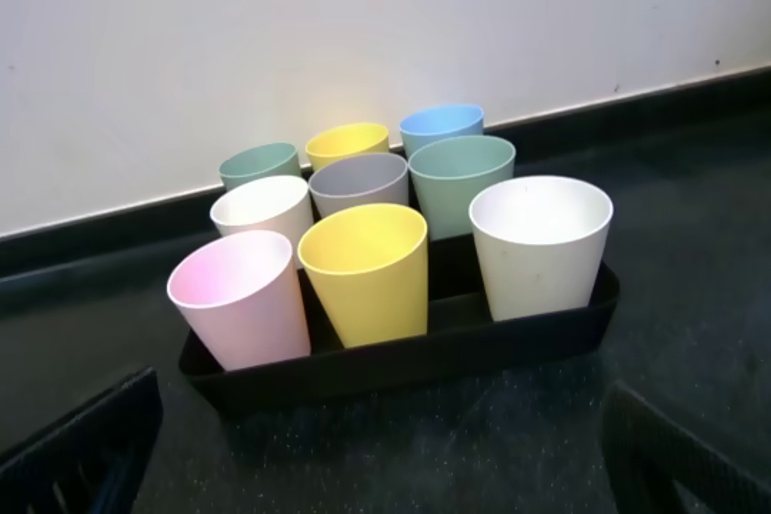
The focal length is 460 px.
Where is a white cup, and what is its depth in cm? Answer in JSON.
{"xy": [541, 216], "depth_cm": 30.1}
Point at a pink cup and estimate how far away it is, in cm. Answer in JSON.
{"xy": [233, 280], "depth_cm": 30.3}
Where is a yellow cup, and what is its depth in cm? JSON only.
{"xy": [363, 254], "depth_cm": 31.2}
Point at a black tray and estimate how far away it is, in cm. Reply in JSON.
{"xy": [471, 344], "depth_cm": 26.7}
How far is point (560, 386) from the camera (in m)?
0.26
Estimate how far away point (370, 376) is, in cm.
27.6
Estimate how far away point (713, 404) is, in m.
0.23
